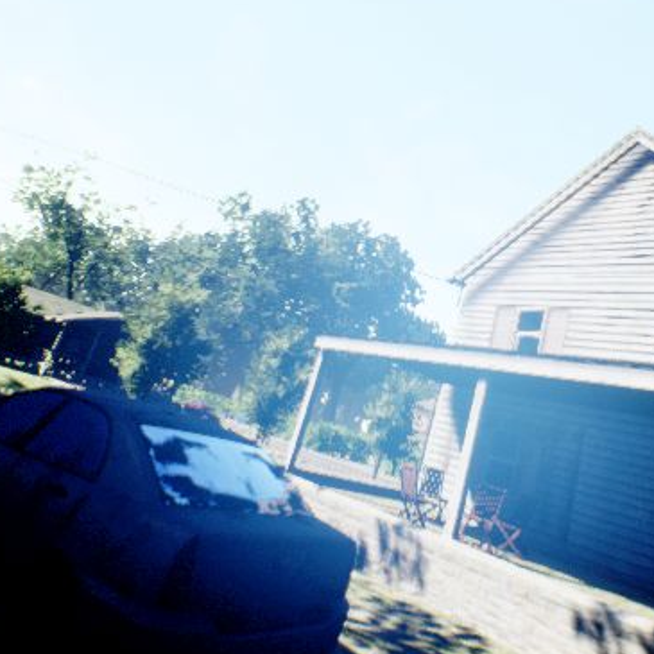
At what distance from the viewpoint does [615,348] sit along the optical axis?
13685 mm

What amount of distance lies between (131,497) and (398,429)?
3155 cm

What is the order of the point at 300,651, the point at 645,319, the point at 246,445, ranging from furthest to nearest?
1. the point at 645,319
2. the point at 246,445
3. the point at 300,651

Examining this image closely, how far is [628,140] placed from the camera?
1463cm

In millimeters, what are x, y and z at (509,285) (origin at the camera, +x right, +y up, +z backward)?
(5608, 1287, -16790)

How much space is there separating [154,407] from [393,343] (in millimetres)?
7972

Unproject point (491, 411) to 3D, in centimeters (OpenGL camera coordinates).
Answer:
(470, -231, -1597)

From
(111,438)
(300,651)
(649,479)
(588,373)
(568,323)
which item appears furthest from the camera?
(568,323)

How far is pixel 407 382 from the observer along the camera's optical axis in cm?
3522

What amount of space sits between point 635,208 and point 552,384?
19.5 feet

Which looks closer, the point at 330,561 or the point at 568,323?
the point at 330,561

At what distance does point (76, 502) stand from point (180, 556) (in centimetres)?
96

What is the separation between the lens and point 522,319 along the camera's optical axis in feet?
64.8

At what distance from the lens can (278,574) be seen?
3.90 meters

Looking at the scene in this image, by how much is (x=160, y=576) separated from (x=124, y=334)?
48.3m

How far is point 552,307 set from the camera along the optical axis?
15.4 meters

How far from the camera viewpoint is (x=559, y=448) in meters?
14.1

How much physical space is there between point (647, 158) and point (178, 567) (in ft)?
52.0

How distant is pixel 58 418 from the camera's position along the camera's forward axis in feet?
16.1

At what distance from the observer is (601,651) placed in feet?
20.6

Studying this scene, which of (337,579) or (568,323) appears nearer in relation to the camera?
(337,579)

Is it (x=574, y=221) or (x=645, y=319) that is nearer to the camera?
(x=645, y=319)

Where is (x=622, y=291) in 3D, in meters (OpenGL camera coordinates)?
(7.71, 0.94, -13.96)
